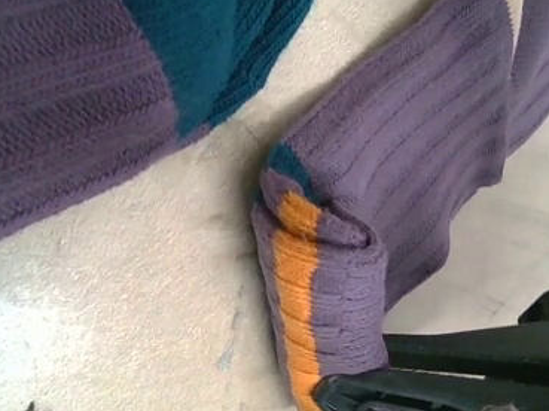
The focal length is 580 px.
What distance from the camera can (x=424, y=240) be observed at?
20.6 cm

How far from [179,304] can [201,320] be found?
11mm

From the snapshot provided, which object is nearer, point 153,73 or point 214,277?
point 153,73

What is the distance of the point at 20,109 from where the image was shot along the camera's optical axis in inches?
3.33

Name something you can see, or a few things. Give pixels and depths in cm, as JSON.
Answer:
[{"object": "tan-toed sock", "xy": [433, 139], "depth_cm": 19.2}]

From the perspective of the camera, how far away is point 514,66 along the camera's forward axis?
221 millimetres

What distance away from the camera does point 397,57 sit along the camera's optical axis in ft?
0.565

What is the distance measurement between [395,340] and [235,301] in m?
0.053

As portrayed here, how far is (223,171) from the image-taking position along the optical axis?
0.461ft

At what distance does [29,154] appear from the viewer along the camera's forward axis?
0.286 ft

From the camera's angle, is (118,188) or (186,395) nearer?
(118,188)

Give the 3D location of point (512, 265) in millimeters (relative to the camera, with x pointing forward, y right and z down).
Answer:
(352, 144, 37)

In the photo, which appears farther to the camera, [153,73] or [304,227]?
[304,227]

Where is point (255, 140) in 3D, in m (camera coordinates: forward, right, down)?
(0.146, -0.005, -0.016)

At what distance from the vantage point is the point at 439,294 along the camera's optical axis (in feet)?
0.896

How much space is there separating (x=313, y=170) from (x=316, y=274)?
0.088 feet

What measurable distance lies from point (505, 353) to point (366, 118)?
0.083 meters

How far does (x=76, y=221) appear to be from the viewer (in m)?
0.113
